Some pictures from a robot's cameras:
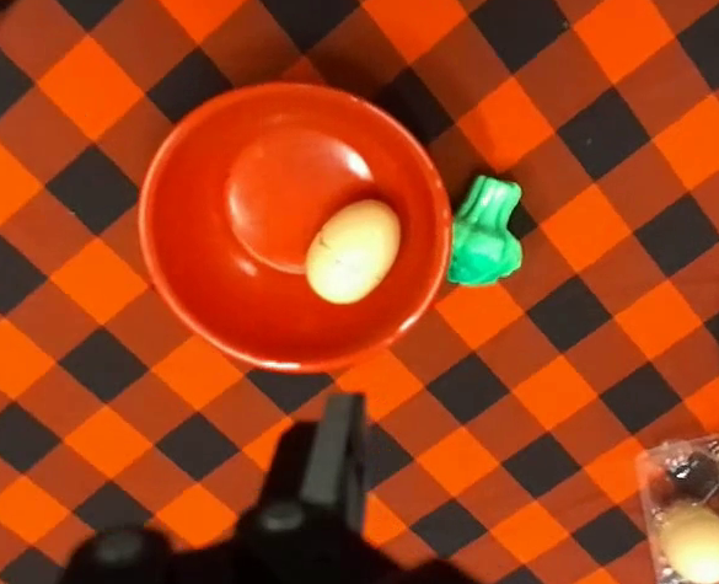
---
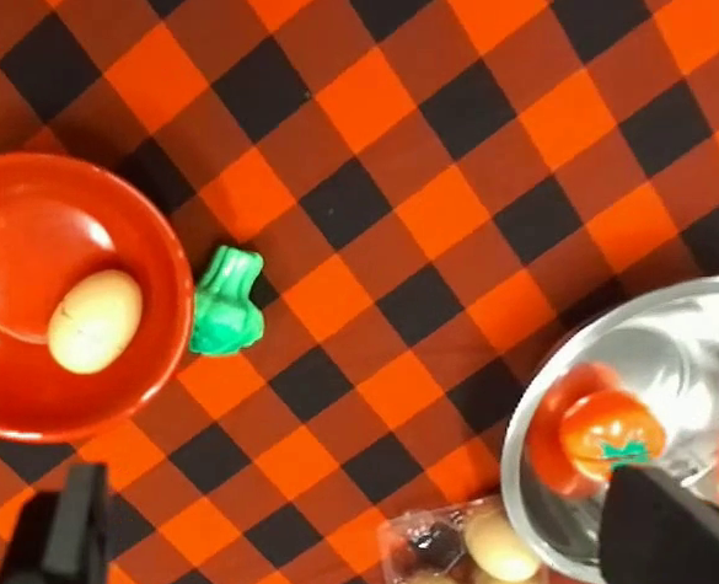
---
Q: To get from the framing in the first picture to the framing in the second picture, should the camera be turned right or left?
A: right
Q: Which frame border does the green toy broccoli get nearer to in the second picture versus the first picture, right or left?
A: left
